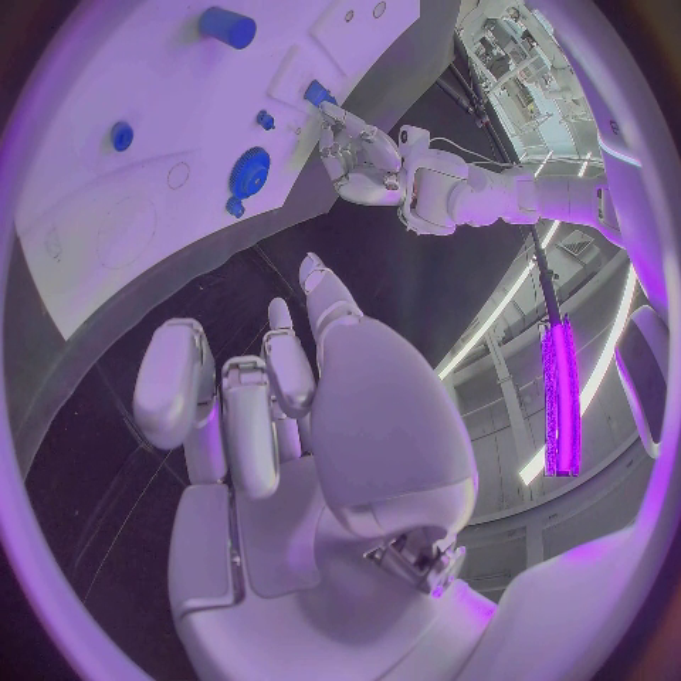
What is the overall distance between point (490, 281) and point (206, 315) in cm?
136.2

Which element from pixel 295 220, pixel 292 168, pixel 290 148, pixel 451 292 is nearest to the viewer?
pixel 290 148

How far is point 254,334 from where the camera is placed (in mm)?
801

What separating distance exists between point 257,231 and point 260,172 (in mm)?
177

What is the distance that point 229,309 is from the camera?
756 millimetres

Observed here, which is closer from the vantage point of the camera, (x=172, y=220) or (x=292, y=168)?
(x=172, y=220)

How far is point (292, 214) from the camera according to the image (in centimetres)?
45.6

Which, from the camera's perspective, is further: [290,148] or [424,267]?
[424,267]

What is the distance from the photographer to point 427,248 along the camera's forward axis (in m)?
0.801

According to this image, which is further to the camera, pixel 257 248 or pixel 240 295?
pixel 257 248

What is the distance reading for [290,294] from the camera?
106.2cm

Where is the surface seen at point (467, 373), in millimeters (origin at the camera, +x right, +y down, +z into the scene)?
(2022, 410, 2461)

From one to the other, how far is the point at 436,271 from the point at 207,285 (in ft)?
3.496

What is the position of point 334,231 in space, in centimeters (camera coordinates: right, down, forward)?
(0.3, -41.2, 85.6)

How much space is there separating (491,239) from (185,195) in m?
1.101

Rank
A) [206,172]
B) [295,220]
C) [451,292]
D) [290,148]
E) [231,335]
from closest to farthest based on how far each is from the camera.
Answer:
[206,172] < [290,148] < [295,220] < [231,335] < [451,292]

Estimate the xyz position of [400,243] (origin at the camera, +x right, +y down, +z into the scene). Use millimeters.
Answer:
(313, -360, 816)

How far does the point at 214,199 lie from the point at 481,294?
3.822 feet

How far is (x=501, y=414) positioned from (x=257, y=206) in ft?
9.310

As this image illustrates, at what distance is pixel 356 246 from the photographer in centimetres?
86.9

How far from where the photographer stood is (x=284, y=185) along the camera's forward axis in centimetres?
30.4

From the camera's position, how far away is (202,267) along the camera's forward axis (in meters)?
0.260

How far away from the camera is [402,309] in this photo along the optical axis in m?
1.003
